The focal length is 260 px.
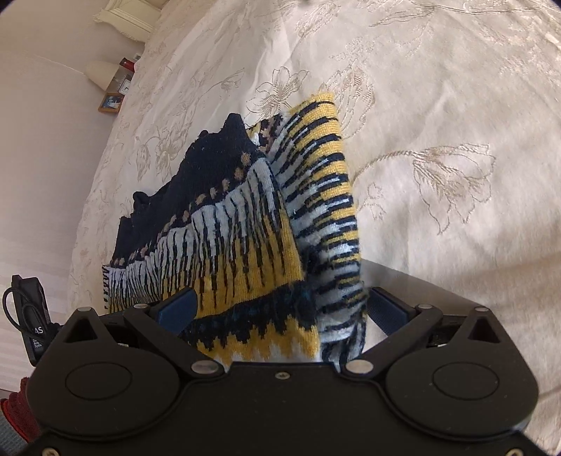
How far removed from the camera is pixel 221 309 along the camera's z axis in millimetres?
161

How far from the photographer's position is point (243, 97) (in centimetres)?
22.9

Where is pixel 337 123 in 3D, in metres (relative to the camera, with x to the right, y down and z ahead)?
(0.029, -0.059, 0.134)

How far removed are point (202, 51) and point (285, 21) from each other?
24.0cm

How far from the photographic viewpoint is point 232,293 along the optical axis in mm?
159

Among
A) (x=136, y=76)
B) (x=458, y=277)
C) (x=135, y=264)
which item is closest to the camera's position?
(x=458, y=277)

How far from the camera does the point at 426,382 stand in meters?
0.045

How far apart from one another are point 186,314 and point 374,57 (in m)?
0.186

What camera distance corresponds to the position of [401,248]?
11.2 centimetres

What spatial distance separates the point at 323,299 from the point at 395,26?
178mm

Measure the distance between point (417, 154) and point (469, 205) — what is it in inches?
1.41

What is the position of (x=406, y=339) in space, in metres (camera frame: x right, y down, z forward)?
(0.036, 0.032, 0.065)

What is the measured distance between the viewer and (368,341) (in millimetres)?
113

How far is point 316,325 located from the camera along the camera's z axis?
11.6 centimetres

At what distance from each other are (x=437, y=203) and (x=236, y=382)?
10.5cm

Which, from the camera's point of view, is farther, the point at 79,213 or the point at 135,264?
the point at 79,213

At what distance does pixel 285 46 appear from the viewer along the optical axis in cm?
20.3

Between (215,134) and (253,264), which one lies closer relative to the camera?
(253,264)

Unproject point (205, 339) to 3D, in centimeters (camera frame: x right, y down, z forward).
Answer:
(-5.3, 7.4, 16.0)

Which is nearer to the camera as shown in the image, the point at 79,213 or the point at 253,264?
the point at 253,264

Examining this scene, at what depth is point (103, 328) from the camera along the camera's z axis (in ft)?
0.212

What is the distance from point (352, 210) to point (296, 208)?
0.031m

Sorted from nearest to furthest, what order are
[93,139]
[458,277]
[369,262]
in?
[458,277], [369,262], [93,139]
